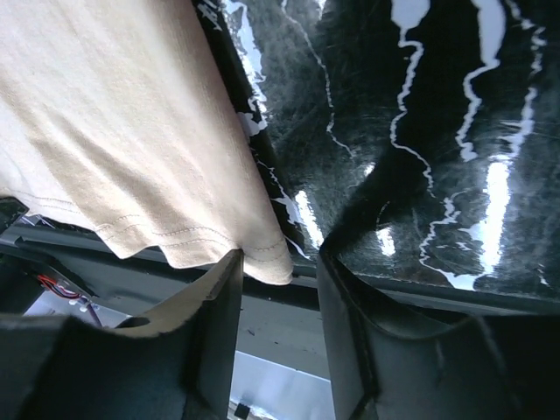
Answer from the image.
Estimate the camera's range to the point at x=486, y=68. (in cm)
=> It's about 7.1cm away.
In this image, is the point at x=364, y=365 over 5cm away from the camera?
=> Yes.
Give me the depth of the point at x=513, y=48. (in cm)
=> Approximately 6.6cm.
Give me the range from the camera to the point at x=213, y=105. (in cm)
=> Its depth is about 10.0cm.
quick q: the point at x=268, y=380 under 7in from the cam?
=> No.
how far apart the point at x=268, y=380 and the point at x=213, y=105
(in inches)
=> Approximately 13.4in.
